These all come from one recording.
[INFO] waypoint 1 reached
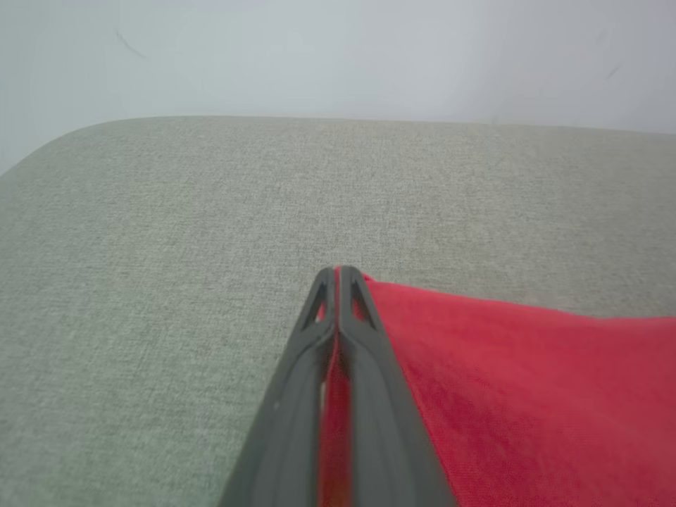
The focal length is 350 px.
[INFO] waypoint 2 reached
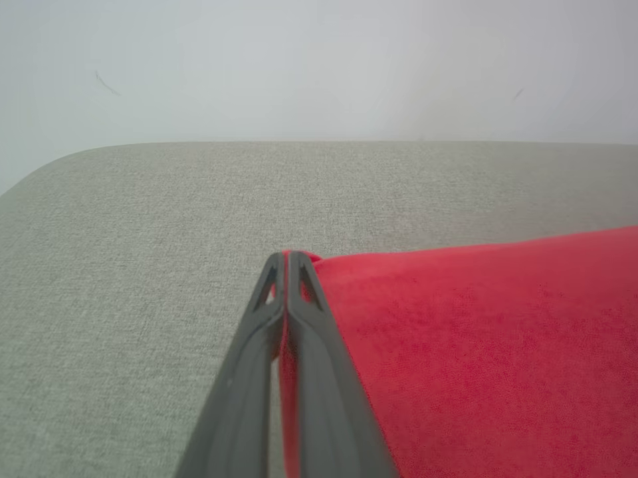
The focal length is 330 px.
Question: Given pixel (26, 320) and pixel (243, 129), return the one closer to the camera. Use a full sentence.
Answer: Comparing pixel (26, 320) with pixel (243, 129), the nearer to the camera is pixel (26, 320).

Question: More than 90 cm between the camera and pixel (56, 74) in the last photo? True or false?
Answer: false

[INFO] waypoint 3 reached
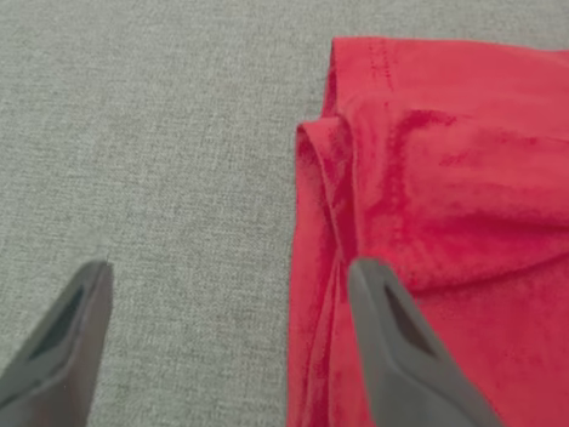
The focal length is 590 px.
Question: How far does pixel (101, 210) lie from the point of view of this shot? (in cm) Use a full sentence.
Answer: The estimated depth of pixel (101, 210) from the camera is 18.4 cm.

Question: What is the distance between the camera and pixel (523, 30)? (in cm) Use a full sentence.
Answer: The range from the camera to pixel (523, 30) is 26.1 cm.

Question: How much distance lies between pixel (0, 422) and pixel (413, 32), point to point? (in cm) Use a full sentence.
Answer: The Euclidean distance from pixel (0, 422) to pixel (413, 32) measures 23.2 cm.

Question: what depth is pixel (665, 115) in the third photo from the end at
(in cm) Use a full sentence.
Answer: In camera coordinates, pixel (665, 115) in the third photo from the end has a depth of 42.7 cm.

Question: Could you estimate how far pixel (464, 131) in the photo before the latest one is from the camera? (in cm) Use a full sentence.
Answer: Pixel (464, 131) in the photo before the latest one sits 51.7 cm from the camera.

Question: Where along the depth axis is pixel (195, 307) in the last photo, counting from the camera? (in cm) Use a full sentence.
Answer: Measured from the camera, pixel (195, 307) in the last photo is 16.3 cm away.

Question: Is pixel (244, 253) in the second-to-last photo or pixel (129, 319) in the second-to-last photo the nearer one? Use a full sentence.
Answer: Depth-wise, of pixel (244, 253) in the second-to-last photo and pixel (129, 319) in the second-to-last photo, the nearer is pixel (129, 319) in the second-to-last photo.

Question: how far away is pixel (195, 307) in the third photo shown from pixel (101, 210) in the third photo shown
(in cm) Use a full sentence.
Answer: The Euclidean distance from pixel (101, 210) in the third photo shown to pixel (195, 307) in the third photo shown measures 4.8 cm.

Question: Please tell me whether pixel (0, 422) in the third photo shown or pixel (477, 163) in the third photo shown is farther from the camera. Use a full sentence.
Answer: From the camera's viewpoint, the farther of pixel (0, 422) in the third photo shown and pixel (477, 163) in the third photo shown is pixel (477, 163) in the third photo shown.

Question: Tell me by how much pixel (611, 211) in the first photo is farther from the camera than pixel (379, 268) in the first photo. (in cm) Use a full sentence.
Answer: Pixel (611, 211) in the first photo is farther from the camera than pixel (379, 268) in the first photo by 3.5 cm.

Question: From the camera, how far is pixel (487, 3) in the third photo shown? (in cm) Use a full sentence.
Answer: The depth of pixel (487, 3) in the third photo shown is 27.8 cm.

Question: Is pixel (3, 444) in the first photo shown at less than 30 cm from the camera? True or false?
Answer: true

